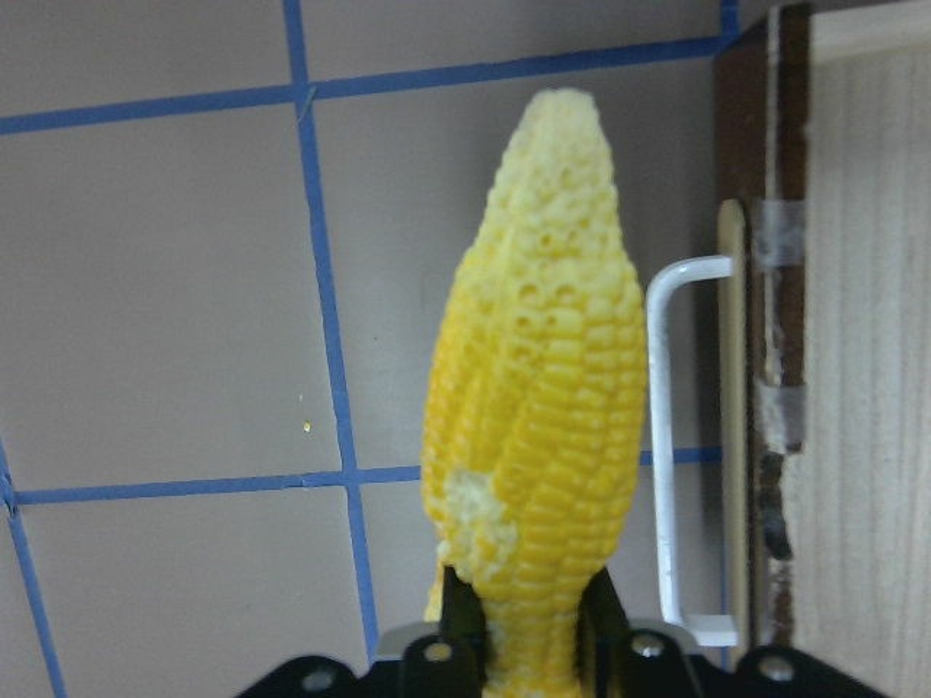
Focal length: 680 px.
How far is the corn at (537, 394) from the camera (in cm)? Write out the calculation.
Real span: about 3.9 cm
Opposite edges: (429, 384), (642, 404)
Span in pixels = sqrt((642 - 429)^2 + (404 - 384)^2) = 214 px
Distance = focal length * real span / span in pixels = 680 * 3.9 / 214 = 12.4 cm
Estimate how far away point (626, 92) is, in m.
0.38
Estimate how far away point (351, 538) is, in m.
0.45
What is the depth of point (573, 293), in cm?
11.1
